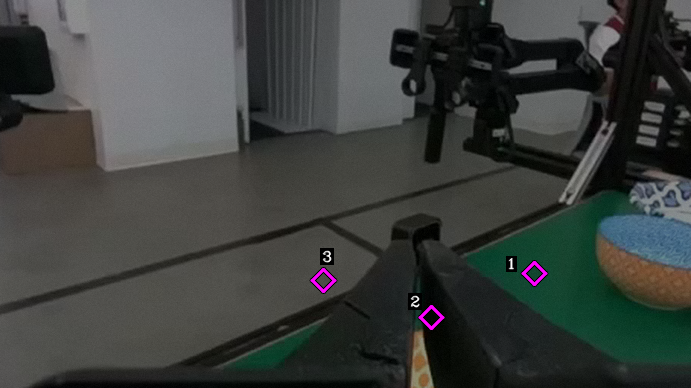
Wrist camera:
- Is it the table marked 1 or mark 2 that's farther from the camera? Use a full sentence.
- Of the table marked 1 and mark 2, the one farther from the camera is the table marked 1.
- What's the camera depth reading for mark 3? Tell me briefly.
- The photo places mark 3 at a depth of 2.16 m.
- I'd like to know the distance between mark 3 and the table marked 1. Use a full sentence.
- Measured in 3D, the distance from mark 3 to the table marked 1 is 1.71 m.
